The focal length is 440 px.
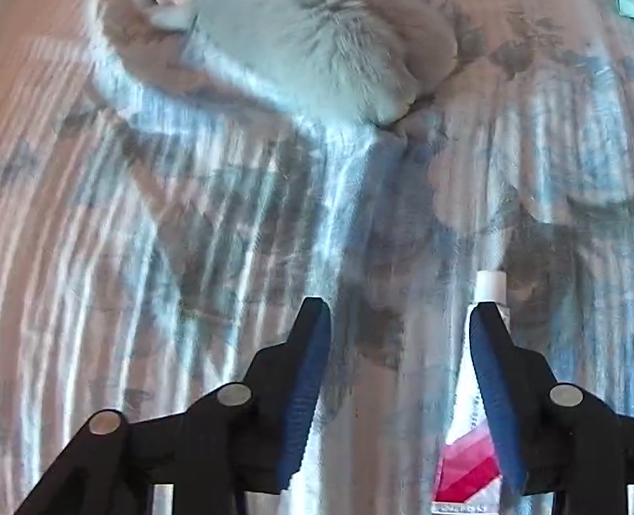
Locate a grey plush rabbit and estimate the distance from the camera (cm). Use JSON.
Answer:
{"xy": [296, 1], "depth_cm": 13.3}

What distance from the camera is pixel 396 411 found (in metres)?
0.140

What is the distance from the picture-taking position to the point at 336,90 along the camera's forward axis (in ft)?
0.462

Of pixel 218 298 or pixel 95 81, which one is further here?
pixel 95 81

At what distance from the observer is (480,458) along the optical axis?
11.2 cm

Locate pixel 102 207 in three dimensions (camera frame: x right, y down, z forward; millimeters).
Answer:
(-89, -17, 166)

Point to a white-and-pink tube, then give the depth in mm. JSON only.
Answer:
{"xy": [469, 432], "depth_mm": 119}

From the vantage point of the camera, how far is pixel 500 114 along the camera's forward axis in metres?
0.177

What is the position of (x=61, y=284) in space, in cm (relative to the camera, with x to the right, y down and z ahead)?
(-10.3, 1.4, 15.6)

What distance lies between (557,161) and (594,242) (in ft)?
0.132

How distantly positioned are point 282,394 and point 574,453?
2.16 inches

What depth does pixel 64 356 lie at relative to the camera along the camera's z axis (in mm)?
147

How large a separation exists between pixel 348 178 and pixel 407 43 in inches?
2.21

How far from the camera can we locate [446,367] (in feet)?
0.471

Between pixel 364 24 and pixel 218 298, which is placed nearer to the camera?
pixel 364 24

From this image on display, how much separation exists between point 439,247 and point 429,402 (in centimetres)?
5.7

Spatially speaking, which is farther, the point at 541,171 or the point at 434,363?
the point at 541,171

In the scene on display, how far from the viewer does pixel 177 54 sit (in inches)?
7.45

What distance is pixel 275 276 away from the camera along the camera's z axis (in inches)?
6.13
